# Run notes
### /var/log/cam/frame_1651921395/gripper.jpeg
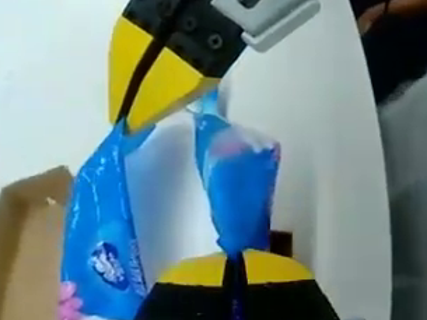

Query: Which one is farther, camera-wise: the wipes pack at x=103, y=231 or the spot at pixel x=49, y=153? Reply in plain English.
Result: It's the spot at pixel x=49, y=153.
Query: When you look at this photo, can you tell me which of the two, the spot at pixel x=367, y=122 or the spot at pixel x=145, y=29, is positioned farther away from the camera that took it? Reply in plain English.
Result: Probably the spot at pixel x=367, y=122.
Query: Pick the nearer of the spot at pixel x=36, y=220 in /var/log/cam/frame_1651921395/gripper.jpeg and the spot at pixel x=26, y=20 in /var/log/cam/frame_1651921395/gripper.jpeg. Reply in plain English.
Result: Going with the spot at pixel x=36, y=220 in /var/log/cam/frame_1651921395/gripper.jpeg.
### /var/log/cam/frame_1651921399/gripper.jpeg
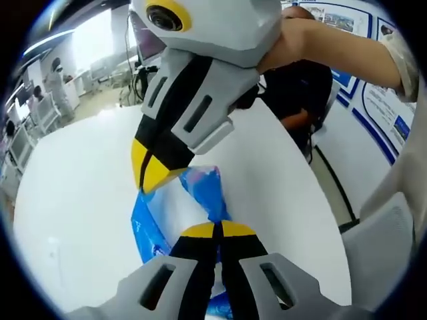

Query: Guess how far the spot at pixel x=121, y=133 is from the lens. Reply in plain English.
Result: Estimated at 29.7 centimetres.
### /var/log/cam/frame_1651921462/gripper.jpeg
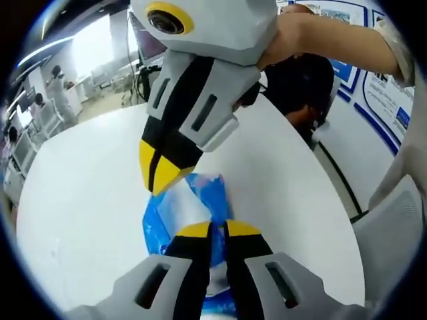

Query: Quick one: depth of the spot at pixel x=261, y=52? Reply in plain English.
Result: Maybe 6.2 centimetres.
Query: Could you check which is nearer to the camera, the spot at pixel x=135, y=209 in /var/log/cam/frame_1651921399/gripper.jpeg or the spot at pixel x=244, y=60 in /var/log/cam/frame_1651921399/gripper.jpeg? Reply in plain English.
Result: It's the spot at pixel x=244, y=60 in /var/log/cam/frame_1651921399/gripper.jpeg.
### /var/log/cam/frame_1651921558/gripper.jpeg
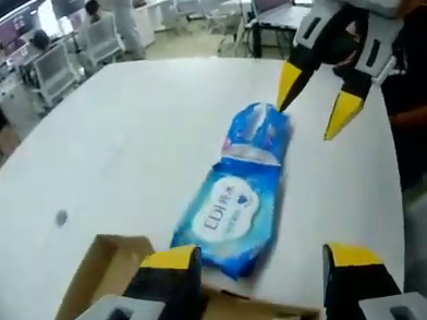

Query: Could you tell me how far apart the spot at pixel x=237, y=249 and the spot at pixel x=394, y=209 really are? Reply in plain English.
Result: They're about 24.7 centimetres apart.
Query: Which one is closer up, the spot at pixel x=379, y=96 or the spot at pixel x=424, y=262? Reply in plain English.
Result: The spot at pixel x=424, y=262, I think.
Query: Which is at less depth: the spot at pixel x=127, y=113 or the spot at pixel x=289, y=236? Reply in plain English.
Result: The spot at pixel x=289, y=236 is nearer.
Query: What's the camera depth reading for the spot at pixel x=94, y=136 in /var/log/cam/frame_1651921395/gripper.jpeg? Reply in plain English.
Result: About 35.5 centimetres.
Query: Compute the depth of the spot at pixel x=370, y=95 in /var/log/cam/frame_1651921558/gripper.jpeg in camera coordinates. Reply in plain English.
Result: I'd say 46.8 centimetres.
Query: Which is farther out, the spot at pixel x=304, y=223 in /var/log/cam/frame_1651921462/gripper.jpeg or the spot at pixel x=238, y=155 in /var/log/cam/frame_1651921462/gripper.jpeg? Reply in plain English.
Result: The spot at pixel x=238, y=155 in /var/log/cam/frame_1651921462/gripper.jpeg is farther.
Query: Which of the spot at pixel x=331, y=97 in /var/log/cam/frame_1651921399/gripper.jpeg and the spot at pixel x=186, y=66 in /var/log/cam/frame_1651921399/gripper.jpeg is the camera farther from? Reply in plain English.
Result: The spot at pixel x=331, y=97 in /var/log/cam/frame_1651921399/gripper.jpeg is the more distant one.
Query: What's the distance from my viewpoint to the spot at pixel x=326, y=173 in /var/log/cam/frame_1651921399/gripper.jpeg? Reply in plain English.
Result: Somewhere near 121.7 centimetres.
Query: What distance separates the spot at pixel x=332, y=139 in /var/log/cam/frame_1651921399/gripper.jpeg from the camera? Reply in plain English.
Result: 117.5 centimetres, roughly.
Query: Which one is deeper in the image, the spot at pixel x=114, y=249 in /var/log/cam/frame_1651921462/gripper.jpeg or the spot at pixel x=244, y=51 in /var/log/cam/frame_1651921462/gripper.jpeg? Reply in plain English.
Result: I'd go with the spot at pixel x=114, y=249 in /var/log/cam/frame_1651921462/gripper.jpeg.
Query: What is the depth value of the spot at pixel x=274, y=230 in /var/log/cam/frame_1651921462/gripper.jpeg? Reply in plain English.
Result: I'd estimate 16.5 centimetres.
